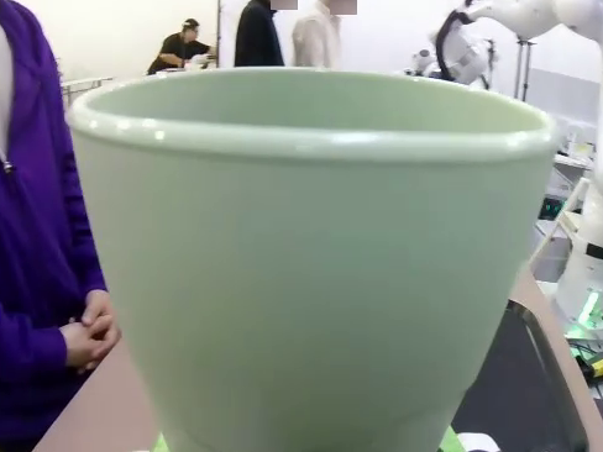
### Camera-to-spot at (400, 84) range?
0.110 m

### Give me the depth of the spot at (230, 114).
0.111 m

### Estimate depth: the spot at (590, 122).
1.814 m

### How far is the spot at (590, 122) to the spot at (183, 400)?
2.303 m

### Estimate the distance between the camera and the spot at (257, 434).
0.069 m

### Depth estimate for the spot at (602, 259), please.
0.719 m

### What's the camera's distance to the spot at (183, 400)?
0.072 m

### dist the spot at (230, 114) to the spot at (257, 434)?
0.077 m

